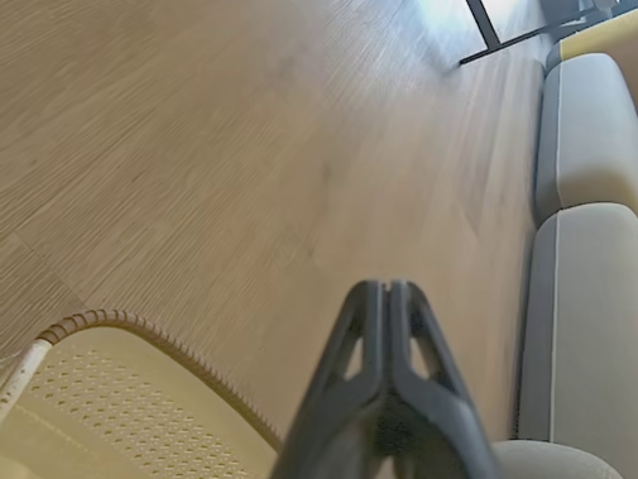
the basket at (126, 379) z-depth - 0.48 m
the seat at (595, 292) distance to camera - 1.51 m
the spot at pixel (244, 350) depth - 0.75 m
